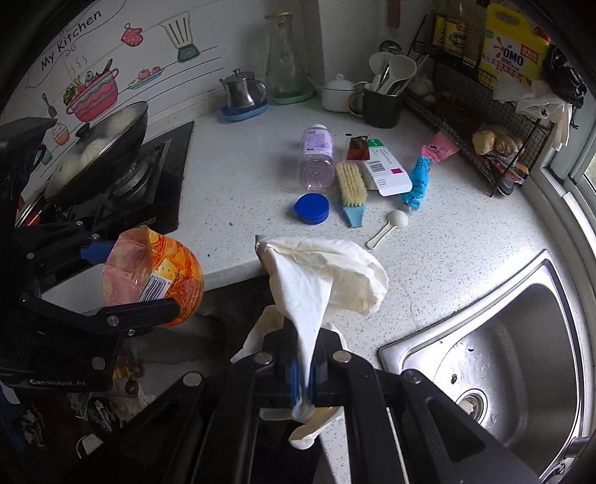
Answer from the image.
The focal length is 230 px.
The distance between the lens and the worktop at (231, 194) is 36 centimeters.
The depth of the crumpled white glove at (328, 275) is 11 centimeters.
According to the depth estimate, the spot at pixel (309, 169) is 30 centimeters from the camera.
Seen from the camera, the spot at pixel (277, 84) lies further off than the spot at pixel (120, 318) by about 38 centimeters.
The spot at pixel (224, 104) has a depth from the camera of 55 centimeters.
